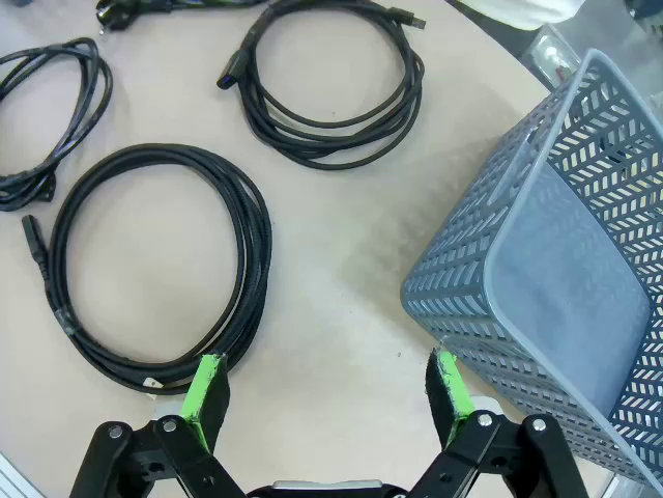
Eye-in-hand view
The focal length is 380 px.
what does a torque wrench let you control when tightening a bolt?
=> the tightening torque applied
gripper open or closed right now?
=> open
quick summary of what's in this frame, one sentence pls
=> A two-fingered gripper with green pads on its fingers is over a pale table holding several coiled black cables, with a blue-grey perforated plastic basket on the right.
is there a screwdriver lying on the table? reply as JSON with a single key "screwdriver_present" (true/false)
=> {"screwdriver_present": false}
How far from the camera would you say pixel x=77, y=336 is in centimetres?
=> 20.9
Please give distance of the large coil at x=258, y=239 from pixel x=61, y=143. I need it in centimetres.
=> 16.5
